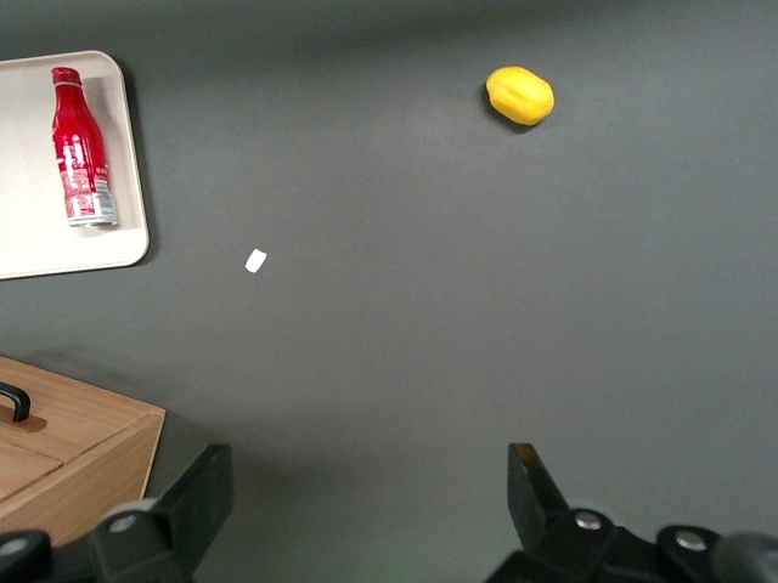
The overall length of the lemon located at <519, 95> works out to 8 cm.
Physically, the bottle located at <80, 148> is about 19 cm in length.
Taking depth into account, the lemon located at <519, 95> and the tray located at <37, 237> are 64 cm apart.
